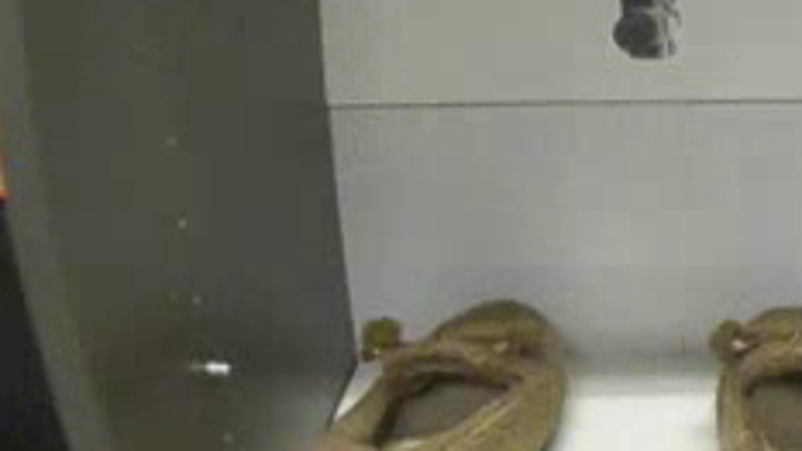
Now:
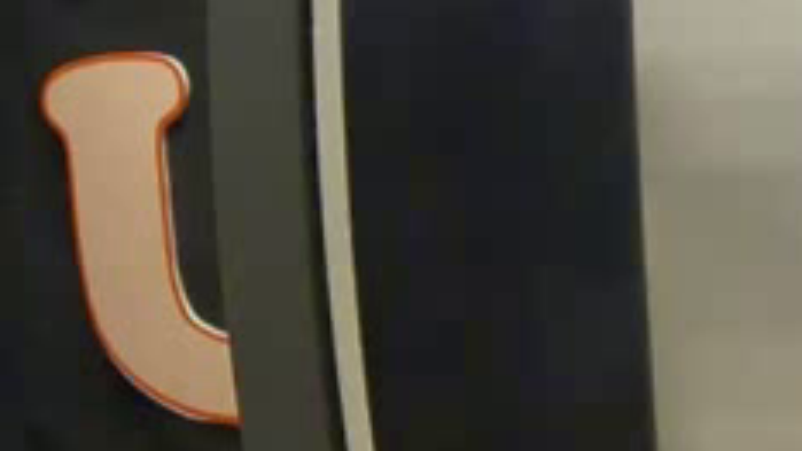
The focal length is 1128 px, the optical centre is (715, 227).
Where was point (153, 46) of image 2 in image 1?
out of view
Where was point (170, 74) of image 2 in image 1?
out of view
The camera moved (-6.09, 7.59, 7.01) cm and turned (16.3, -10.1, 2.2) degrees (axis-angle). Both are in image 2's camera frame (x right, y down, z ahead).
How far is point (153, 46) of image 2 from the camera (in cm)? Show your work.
In image 1: out of view, so can't triangulate
Depth by eye ≈ 74.3 cm
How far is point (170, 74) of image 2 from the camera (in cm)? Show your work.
In image 1: out of view, so can't triangulate
Depth by eye ≈ 74.4 cm
